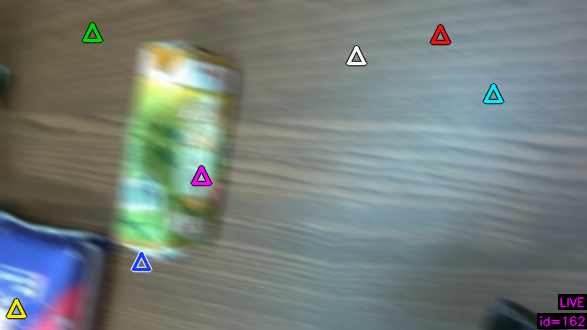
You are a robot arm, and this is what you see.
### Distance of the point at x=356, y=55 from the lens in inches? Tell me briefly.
Estimated at 13.7 inches.

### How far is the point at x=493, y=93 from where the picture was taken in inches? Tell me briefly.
12.8 inches, roughly.

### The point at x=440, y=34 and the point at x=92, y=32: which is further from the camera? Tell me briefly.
Looks like the point at x=92, y=32.

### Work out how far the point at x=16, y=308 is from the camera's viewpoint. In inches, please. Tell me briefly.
Roughly 13.3 inches.

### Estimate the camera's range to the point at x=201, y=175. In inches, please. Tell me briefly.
I'd say 13.7 inches.

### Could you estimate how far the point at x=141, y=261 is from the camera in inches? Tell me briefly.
Looks like 15.1 inches.

